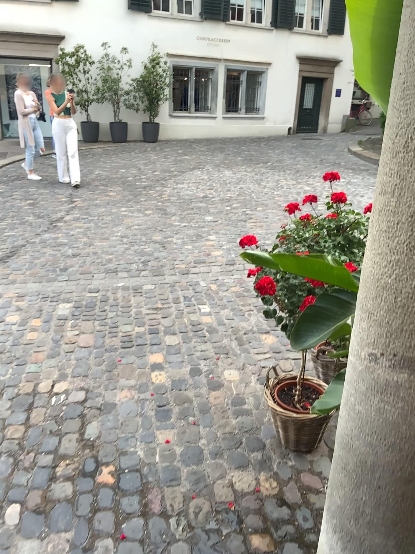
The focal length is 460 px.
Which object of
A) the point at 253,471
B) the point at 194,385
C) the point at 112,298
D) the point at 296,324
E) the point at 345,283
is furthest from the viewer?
the point at 112,298

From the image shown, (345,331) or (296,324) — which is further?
(345,331)

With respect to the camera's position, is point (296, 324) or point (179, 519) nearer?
point (296, 324)

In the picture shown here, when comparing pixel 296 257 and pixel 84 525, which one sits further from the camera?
pixel 84 525

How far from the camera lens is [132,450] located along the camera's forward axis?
210 centimetres

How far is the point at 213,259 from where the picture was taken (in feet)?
14.7

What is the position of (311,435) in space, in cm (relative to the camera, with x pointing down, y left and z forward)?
(73, -46, 205)

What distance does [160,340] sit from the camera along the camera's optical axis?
122 inches

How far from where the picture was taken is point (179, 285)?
3.94 meters

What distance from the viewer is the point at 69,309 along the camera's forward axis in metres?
3.51

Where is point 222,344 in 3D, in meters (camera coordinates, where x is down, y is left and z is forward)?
(0.48, -0.11, 3.03)

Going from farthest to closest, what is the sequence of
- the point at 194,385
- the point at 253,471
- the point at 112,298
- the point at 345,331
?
the point at 112,298 → the point at 194,385 → the point at 253,471 → the point at 345,331

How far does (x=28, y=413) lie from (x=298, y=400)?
1.35m

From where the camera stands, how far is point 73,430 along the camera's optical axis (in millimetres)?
2215

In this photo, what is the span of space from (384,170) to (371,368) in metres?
0.40

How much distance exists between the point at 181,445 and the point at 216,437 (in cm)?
17

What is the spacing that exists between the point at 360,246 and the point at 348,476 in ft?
3.78

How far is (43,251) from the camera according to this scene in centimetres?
475

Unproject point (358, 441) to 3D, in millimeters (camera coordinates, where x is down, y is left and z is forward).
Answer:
(373, -333, 1010)

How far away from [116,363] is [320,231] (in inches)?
58.7

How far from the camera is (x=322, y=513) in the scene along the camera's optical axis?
3.77 feet

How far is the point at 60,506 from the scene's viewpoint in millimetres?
1798

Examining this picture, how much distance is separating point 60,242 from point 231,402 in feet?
10.6
